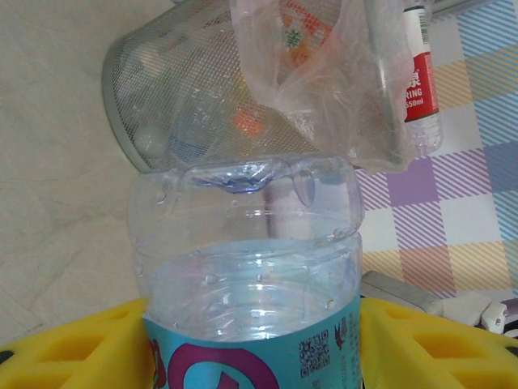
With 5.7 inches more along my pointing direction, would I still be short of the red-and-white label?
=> Yes
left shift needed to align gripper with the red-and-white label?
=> No
